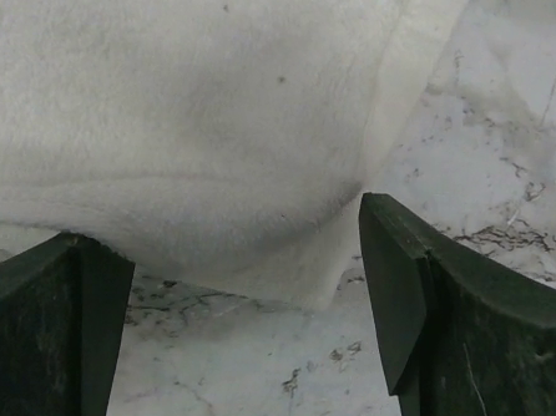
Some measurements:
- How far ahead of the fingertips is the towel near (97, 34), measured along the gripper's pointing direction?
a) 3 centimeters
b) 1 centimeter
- a
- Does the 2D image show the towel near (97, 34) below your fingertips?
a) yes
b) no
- b
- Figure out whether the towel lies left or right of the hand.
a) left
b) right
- a
